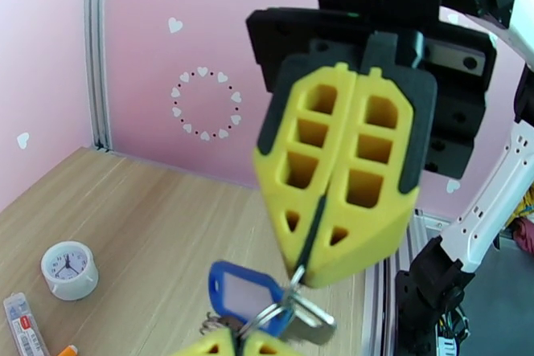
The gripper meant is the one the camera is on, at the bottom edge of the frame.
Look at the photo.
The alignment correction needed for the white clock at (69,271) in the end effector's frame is 25.1 centimetres left and 24.1 centimetres down.
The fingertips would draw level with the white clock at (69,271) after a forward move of 26.9 centimetres.
